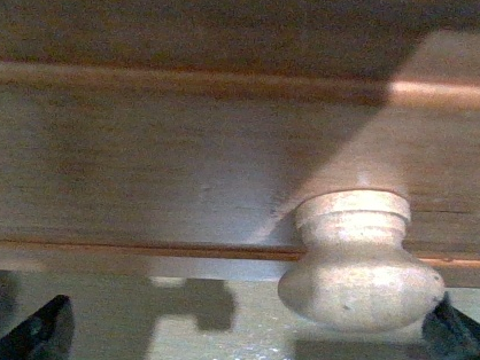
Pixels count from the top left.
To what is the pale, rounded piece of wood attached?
It is attached to the brown wooden panel.
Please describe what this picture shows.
The picture shows a close view of a wooden furniture front with a pale, rounded wooden knob, with dark gripper tips visible at the lower corners.
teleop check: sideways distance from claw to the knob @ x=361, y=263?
Right 1.9cm
